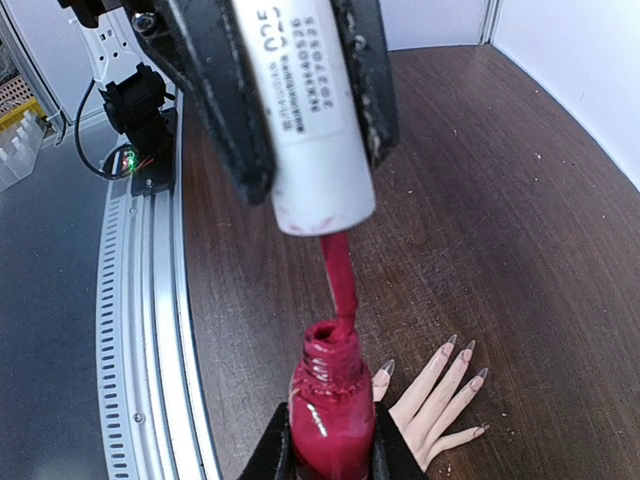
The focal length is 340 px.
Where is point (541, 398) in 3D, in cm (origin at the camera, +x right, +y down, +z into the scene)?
(22.1, 16.4, 27.1)

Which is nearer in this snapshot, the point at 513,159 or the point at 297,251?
the point at 297,251

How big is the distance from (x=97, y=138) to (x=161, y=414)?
51.6 centimetres

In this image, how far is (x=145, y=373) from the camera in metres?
0.306

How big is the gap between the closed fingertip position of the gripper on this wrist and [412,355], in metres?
0.241

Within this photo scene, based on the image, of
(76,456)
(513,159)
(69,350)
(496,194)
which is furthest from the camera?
(513,159)

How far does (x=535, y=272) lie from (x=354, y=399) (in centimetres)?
37.2

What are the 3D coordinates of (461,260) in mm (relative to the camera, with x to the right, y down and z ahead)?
(154, 26, 362)

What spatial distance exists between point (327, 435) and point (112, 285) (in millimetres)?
401

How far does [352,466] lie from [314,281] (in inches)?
11.65

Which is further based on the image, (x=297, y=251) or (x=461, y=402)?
(x=297, y=251)

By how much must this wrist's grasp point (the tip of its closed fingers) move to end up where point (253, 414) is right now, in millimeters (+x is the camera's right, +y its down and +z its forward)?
(-69, 112, 194)

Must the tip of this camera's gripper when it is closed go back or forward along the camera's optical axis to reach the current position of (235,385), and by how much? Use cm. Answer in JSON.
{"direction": "forward", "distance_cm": 21.0}

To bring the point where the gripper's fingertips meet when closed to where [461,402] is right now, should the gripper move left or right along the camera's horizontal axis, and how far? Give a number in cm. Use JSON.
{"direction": "right", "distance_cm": 11.7}

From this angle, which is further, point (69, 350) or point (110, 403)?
point (69, 350)

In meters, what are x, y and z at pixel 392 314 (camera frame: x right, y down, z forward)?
(0.069, 0.078, 0.334)

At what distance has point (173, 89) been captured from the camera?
584mm

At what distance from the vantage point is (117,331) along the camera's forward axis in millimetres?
331

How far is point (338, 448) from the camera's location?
0.062m

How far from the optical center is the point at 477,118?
49.6 centimetres

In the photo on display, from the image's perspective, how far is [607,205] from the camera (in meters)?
0.393

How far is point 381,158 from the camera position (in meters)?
0.053

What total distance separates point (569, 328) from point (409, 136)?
0.338 metres

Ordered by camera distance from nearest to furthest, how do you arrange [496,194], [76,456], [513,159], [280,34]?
[280,34] < [76,456] < [496,194] < [513,159]

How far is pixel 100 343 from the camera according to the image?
323 mm

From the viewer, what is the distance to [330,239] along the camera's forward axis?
58 millimetres

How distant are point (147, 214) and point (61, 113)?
1.332 ft
